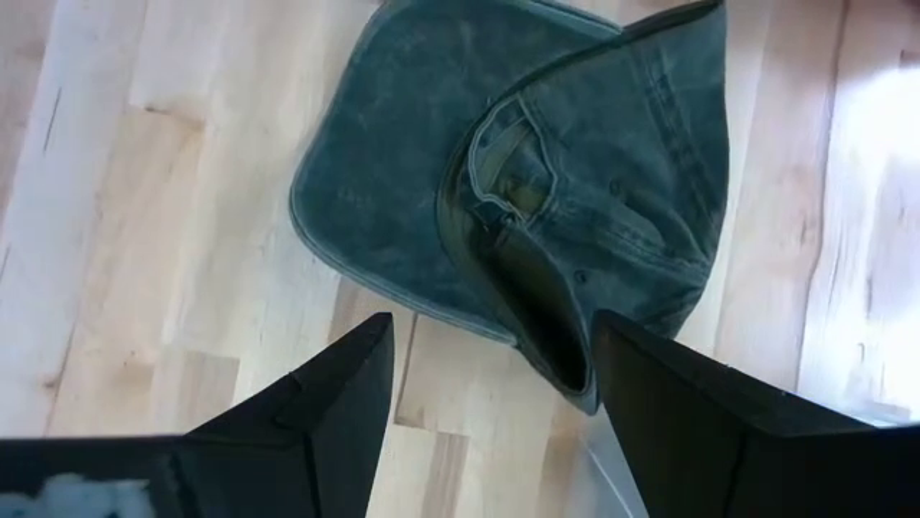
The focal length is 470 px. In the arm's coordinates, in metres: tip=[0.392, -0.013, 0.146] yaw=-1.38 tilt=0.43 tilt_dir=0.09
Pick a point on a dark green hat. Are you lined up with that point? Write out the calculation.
Dark green hat: pixel (532, 202)
Spot straight below the gripper: (471, 316)
Error right in the picture ≈ 0.038 m
Error up in the picture ≈ 0.061 m
Picture right, in the arm's axes = (cos(yaw), sin(yaw)) = (cos(-1.38), sin(-1.38)) = (0.190, -0.982)
Picture up, in the arm's axes = (-sin(yaw), cos(yaw)) = (0.982, 0.190)
Move = error right * picture right + error up * picture up = 0.038 * (0.190, -0.982) + 0.061 * (0.982, 0.190) = (0.067, -0.026) m
Target = tip + move = (0.392, -0.013) + (0.067, -0.026) = (0.459, -0.039) m
Length of the move = sqrt(0.067^2 + (-0.026)^2) = 0.072 m
Lined up (within 0.02 m)? 0.072 >= 0.02, so no
